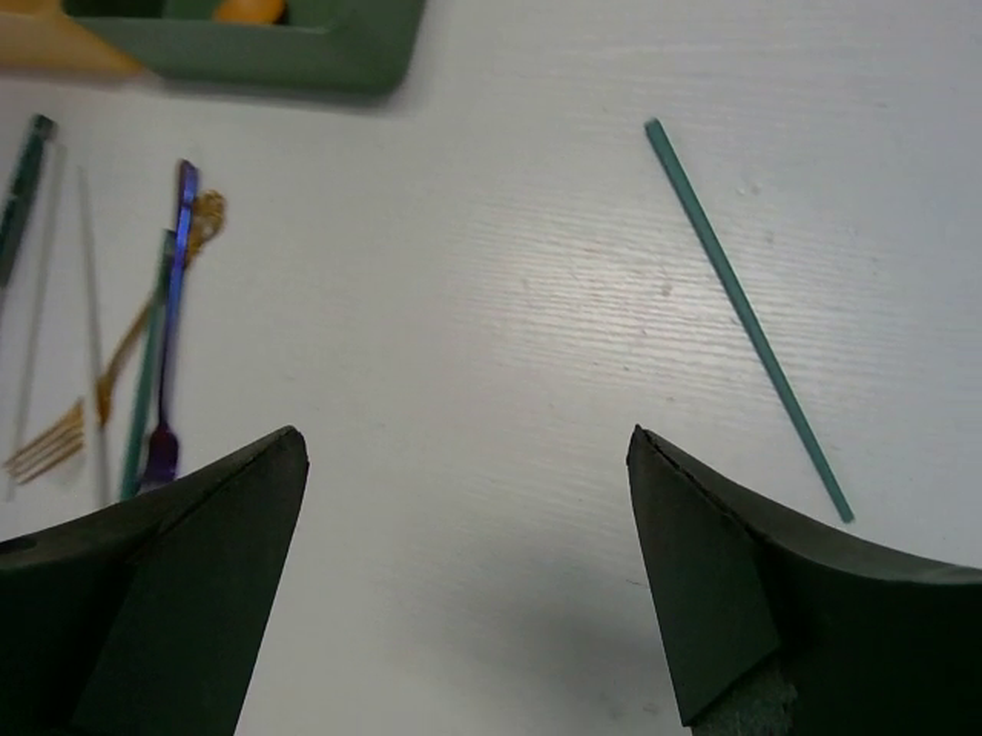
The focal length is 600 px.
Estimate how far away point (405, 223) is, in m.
0.308
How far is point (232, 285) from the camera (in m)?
0.338
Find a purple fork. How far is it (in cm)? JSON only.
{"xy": [161, 448], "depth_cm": 34.1}
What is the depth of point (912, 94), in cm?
24.1
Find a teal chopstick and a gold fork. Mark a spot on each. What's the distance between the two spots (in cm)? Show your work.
Teal chopstick: pixel (655, 134), depth ≈ 27.0 cm
Gold fork: pixel (63, 437), depth ≈ 36.8 cm
Difference across the image ≈ 37.0 cm
Depth difference = 36.8 - 27.0 = 9.8 cm
Straight-line distance = sqrt(difference across the image^2 + depth difference^2) = sqrt(37.0^2 + 9.8^2) = 38.3 cm
